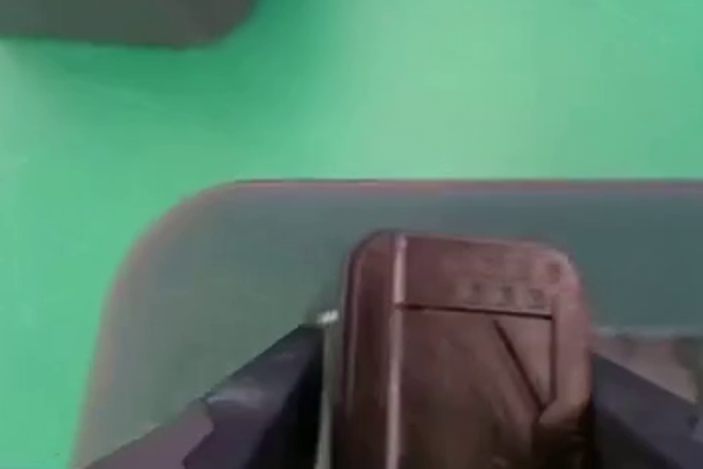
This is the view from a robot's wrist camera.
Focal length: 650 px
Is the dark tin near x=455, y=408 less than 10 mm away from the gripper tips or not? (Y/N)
N.
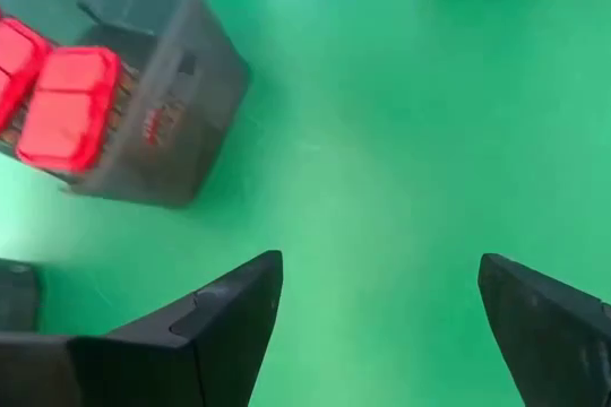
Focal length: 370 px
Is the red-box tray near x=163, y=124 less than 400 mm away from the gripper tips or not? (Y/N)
Y.
